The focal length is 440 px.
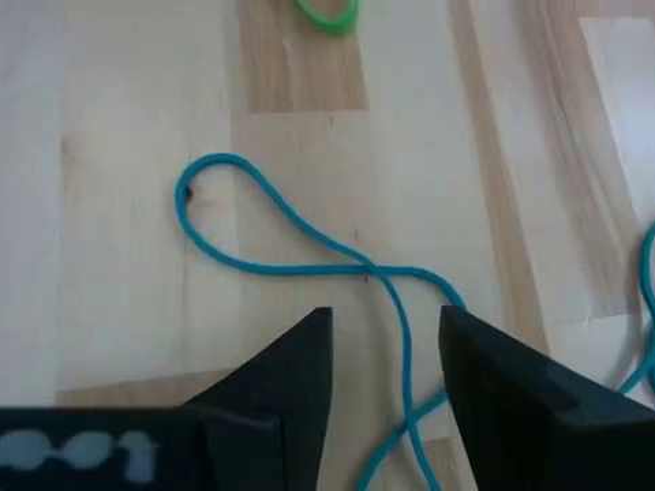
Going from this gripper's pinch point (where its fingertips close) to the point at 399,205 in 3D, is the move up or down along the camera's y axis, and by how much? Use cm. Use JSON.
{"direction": "up", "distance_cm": 3.2}

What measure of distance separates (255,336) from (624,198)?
0.13 metres

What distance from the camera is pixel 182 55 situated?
141 millimetres

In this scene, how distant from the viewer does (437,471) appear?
0.379 feet

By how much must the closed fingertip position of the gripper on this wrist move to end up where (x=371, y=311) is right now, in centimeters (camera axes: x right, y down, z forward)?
(-0.3, -0.1, 1.7)

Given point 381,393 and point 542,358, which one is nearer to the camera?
point 542,358

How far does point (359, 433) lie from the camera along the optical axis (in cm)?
11.6

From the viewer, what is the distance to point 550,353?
0.13 m

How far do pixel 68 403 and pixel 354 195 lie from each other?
9.3 centimetres

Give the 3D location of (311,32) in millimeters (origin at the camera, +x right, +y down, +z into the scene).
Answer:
(-5, -72, 149)

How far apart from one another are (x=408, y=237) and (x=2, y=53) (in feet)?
0.43

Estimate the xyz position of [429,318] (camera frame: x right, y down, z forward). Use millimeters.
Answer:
(29, 21, 126)

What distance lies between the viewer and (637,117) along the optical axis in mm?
156

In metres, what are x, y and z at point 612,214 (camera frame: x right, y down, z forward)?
(0.096, -0.010, 0.143)

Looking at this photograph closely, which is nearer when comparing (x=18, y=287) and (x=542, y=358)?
(x=542, y=358)

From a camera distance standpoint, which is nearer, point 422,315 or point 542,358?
point 542,358

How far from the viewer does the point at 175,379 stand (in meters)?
0.12

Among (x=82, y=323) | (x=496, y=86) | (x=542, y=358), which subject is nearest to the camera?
(x=542, y=358)

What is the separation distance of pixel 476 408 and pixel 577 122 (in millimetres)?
119

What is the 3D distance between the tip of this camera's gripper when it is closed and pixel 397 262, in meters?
0.03

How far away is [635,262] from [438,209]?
6.8 cm

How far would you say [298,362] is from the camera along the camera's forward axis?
0.249ft

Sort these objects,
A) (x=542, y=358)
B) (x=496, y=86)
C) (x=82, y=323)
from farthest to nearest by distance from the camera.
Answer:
(x=496, y=86) > (x=82, y=323) > (x=542, y=358)

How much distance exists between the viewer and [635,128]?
155 mm

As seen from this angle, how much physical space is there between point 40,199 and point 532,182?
14.8 cm

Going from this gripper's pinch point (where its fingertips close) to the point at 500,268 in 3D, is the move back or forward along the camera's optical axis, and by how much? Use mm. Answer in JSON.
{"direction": "forward", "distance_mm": 24}

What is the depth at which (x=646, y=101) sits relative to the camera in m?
0.16
